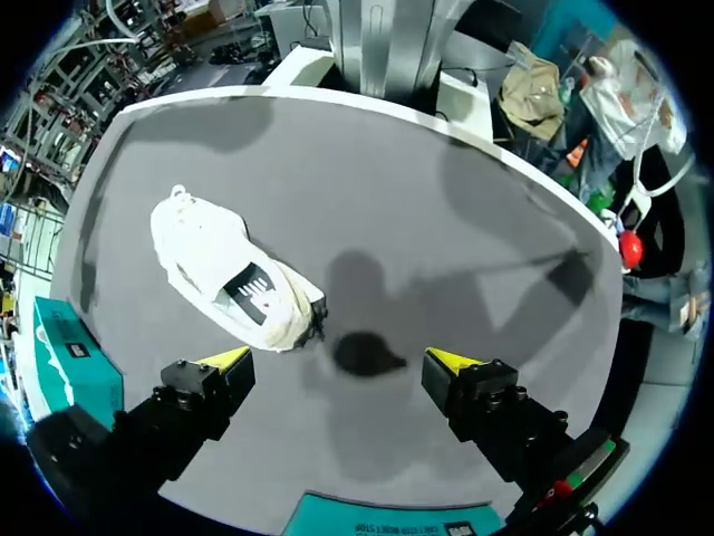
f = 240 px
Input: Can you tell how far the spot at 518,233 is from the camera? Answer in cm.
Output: 30.4 cm from the camera.
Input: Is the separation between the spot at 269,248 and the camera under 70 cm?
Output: yes
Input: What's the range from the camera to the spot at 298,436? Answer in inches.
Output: The spot at 298,436 sits about 10.0 in away.
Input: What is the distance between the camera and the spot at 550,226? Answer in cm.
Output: Its depth is about 30.8 cm.
